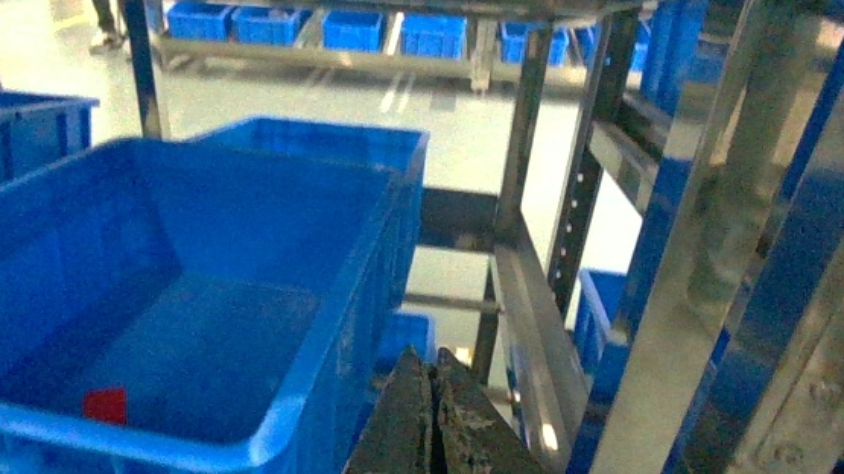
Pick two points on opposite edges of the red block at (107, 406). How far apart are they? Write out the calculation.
Actual span ≈ 3.2 cm
Endpoints: (82, 406), (126, 406)
Span in the image = 126 - 82 = 44 px
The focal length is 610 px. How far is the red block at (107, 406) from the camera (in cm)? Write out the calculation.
Distance = focal length * actual span / span in the image = 610 * 3.2 / 44 = 44.4 cm
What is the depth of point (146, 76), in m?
1.084
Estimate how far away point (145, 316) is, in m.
0.648
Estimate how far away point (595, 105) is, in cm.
91.5
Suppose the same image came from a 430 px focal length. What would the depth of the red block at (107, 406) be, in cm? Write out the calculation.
Distance = focal length * actual span / span in the image = 430 * 3.2 / 44 = 31.3 cm
